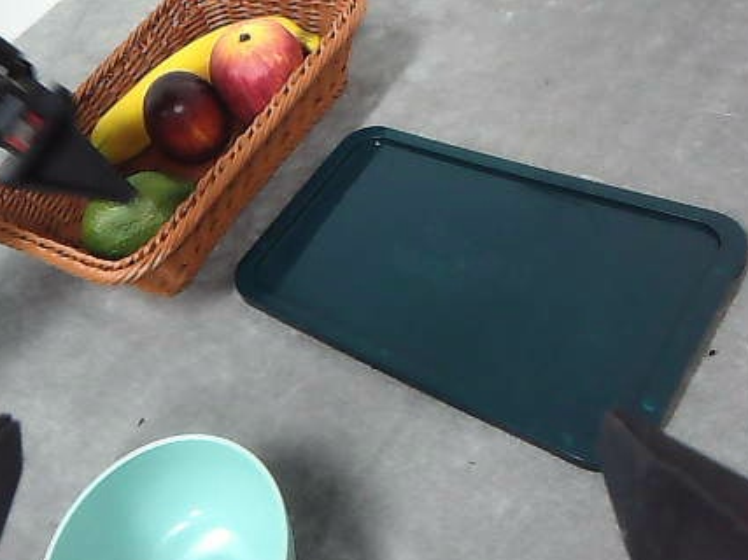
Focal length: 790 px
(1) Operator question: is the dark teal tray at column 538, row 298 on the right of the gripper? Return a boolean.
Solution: True
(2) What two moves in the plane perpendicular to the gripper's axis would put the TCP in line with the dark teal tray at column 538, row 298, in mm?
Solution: Right by 125 millimeters, then down by 111 millimeters.
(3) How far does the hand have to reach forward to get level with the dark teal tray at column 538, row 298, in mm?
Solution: Approx. 290 millimeters.
